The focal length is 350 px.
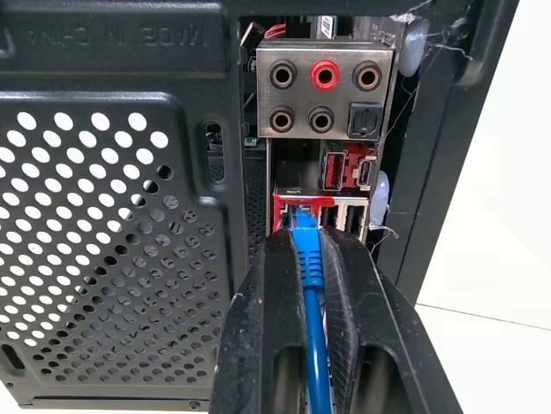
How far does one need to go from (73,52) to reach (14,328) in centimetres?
12.1

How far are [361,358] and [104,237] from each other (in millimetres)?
95

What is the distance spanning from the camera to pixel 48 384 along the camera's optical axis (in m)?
0.164

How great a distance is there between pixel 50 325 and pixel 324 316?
0.407 feet

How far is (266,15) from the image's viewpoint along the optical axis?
8.4cm

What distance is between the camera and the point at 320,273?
9.2 cm

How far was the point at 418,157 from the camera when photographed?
104 millimetres

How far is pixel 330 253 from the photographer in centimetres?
8.0

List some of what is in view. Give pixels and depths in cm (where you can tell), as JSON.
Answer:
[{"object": "thin bright-blue ethernet cable", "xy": [308, 262]}, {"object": "red-trimmed port", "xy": [299, 203], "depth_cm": 11.4}, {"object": "tall black metal computer tower", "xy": [124, 172], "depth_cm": 10.4}]

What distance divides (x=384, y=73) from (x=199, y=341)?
12.5 centimetres

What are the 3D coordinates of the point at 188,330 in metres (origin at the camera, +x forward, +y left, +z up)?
(0.145, 0.036, -0.052)

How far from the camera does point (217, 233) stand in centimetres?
11.7

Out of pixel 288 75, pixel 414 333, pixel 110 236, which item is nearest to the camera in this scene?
pixel 414 333

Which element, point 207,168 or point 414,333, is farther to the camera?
point 207,168

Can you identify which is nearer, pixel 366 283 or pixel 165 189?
pixel 366 283

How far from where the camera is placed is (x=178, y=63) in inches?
3.49

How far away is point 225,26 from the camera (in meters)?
0.085

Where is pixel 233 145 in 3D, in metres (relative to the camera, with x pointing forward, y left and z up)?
(0.102, 0.012, 0.018)
